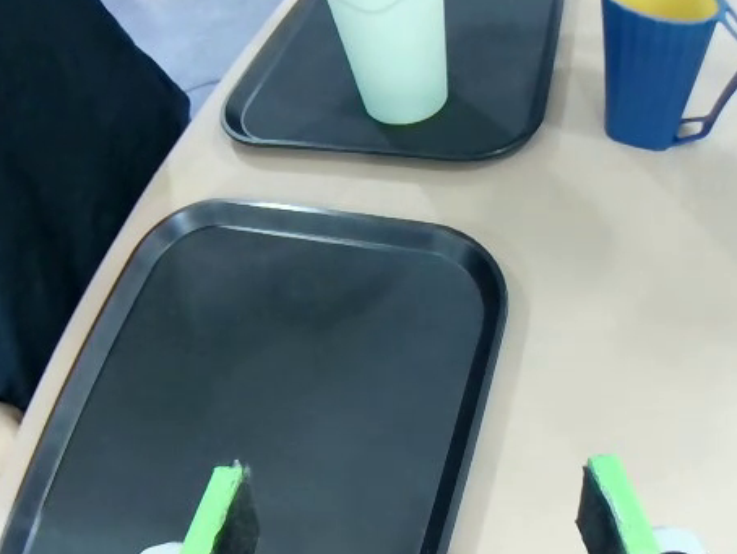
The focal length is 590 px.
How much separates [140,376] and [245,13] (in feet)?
7.870

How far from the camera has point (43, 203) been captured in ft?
1.356

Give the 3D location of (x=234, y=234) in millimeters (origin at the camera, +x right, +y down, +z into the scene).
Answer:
(-95, -30, 409)

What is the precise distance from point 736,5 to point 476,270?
433 mm

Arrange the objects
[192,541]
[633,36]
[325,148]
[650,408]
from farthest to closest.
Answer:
[325,148] → [633,36] → [650,408] → [192,541]

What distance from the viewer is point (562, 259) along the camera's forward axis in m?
0.348

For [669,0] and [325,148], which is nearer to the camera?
[669,0]

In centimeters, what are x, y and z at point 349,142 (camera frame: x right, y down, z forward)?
(-1.5, -10.2, 44.0)

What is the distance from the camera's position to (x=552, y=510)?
0.267 metres

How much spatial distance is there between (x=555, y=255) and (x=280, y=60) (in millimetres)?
326

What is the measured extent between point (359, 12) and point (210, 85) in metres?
1.938

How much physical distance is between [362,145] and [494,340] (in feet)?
0.641

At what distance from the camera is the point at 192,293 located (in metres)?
0.388

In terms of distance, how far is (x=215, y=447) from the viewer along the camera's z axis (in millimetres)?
321

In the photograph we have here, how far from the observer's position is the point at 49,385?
376mm

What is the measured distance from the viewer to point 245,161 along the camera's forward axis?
1.496 feet

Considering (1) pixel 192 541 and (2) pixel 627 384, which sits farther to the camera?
(2) pixel 627 384

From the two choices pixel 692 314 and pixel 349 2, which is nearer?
pixel 692 314

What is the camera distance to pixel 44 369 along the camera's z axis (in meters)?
0.427

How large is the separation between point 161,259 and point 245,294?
8.4 cm

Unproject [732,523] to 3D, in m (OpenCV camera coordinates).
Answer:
(0.184, 0.124, 0.239)

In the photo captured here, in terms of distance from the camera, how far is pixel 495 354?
0.309 m

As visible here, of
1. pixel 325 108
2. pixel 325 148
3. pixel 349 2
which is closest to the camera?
pixel 349 2
